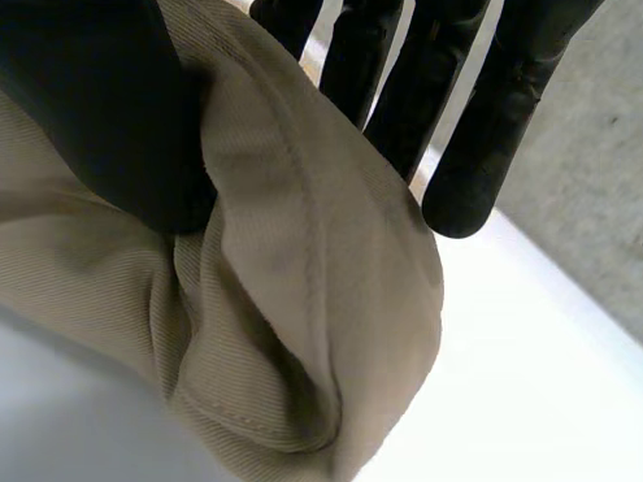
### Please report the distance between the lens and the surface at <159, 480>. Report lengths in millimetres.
Maybe 118 mm.

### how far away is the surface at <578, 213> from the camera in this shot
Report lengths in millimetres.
Somewhere near 573 mm.

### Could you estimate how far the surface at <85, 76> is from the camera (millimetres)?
The camera is 64 mm from the surface at <85, 76>.

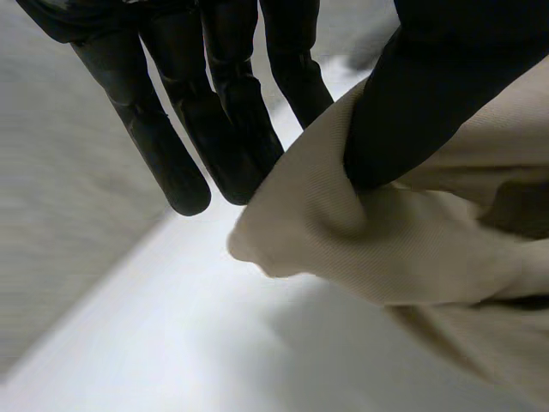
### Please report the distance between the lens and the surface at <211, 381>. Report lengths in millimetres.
Maybe 231 mm.

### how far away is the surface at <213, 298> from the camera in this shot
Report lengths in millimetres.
Somewhere near 310 mm.

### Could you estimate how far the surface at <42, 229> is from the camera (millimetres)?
The camera is 498 mm from the surface at <42, 229>.

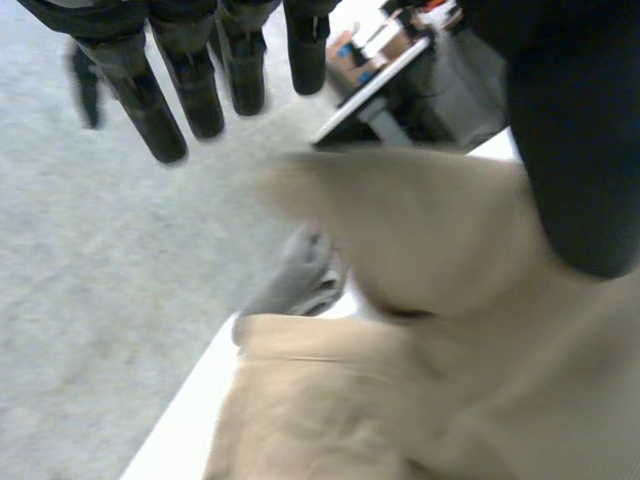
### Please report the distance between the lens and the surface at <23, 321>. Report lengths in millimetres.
Maybe 614 mm.

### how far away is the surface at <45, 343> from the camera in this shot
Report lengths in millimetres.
Somewhere near 623 mm.

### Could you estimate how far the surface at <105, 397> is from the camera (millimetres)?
The camera is 645 mm from the surface at <105, 397>.

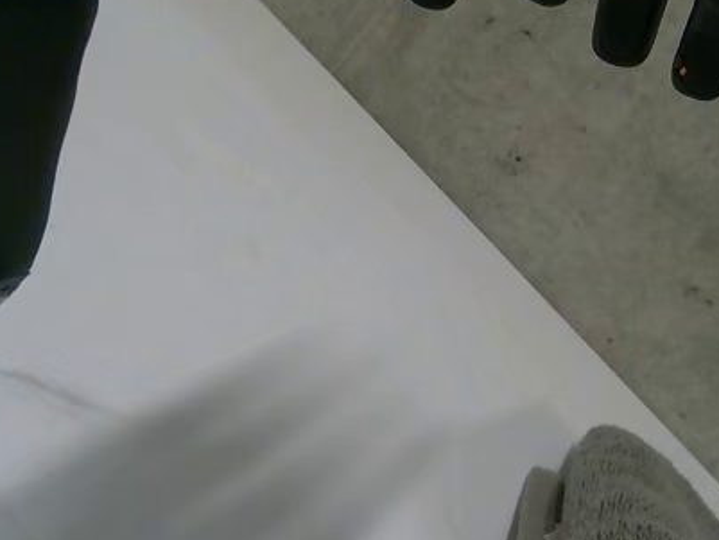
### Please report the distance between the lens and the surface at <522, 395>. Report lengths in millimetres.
Maybe 494 mm.

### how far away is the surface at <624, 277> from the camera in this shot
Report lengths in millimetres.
Somewhere near 648 mm.

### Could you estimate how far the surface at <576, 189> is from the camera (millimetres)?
The camera is 654 mm from the surface at <576, 189>.

